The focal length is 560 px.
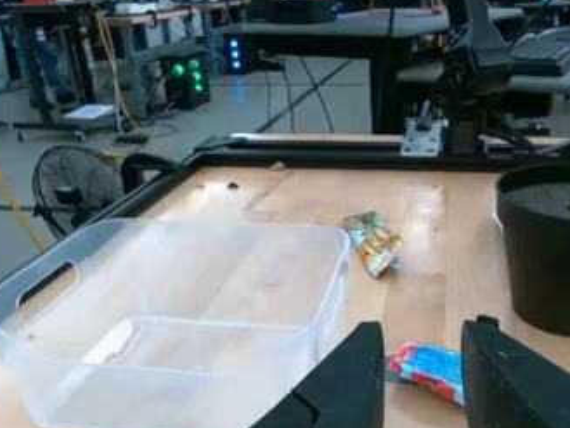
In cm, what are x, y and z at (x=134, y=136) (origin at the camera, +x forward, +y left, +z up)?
(350.9, 87.6, 45.8)

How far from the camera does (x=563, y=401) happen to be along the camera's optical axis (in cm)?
6.7

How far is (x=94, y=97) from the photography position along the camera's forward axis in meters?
3.962

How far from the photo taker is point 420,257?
1.713 ft

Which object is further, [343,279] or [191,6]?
[191,6]

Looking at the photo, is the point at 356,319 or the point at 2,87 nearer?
the point at 356,319

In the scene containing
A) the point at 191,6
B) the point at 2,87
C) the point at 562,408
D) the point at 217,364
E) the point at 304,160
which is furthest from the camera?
the point at 2,87

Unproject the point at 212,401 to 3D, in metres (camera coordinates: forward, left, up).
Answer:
(0.318, 0.040, -0.105)

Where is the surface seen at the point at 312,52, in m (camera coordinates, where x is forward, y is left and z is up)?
(1.313, -0.068, 0.371)

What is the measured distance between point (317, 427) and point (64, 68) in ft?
14.046

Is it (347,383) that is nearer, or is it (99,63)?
(347,383)

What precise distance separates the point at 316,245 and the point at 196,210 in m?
0.277

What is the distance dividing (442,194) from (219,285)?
316mm

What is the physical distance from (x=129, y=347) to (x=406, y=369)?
0.680ft

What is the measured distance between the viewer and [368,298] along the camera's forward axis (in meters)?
0.459

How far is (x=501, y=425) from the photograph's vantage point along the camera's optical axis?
77 millimetres

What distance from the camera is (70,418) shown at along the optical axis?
347 millimetres

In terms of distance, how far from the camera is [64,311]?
0.469m

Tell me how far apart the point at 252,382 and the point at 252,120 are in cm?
341.5

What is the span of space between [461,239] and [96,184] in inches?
65.97

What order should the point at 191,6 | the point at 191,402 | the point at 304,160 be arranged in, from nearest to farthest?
1. the point at 191,402
2. the point at 304,160
3. the point at 191,6

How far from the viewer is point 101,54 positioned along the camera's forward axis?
3918 mm

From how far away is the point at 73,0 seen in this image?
344.7 centimetres
